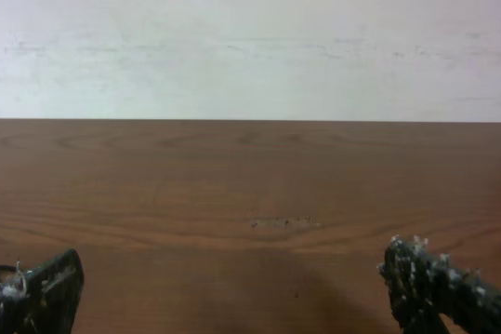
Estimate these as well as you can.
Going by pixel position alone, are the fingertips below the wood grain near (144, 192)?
Yes.
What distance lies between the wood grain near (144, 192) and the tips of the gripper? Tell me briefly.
approx 33.1 centimeters
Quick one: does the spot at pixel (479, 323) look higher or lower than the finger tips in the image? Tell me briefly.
The spot at pixel (479, 323) is lower in the image.
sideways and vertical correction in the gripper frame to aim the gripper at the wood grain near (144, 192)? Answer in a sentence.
You'd move 11.1 centimeters left and 13.0 centimeters down.
